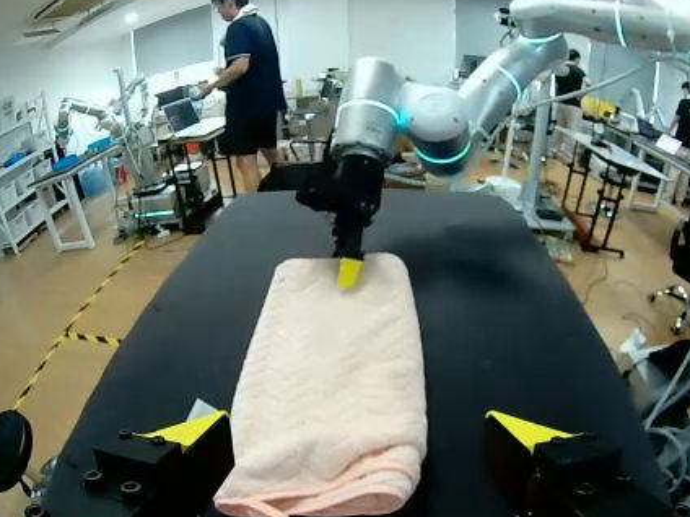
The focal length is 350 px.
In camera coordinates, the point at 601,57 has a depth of 3.375 m.
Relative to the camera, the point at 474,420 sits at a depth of 0.298 m.
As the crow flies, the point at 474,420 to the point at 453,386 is 0.048 m.
